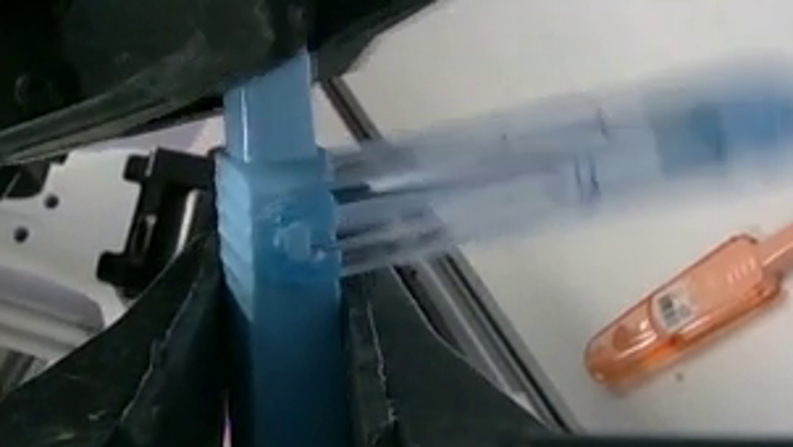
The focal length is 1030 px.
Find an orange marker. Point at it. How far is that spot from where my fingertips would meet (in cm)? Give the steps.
Where the fingertips would meet: at (289, 264), depth: about 14.9 cm
Orange marker: at (736, 277), depth: about 37.1 cm
Ahead = object depth - fingertip depth = 37.1 - 14.9 = 22.2 cm
Right of the fingertips: about 15.3 cm
Down from the fingertips: about 3.3 cm
Total distance = sqrt(ahead^2 + right^2 + down^2) = sqrt(22.2^2 + 15.3^2 + 3.3^2) = 27.2 cm
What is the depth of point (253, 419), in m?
0.117
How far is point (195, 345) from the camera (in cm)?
10.4
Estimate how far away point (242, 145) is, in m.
0.116
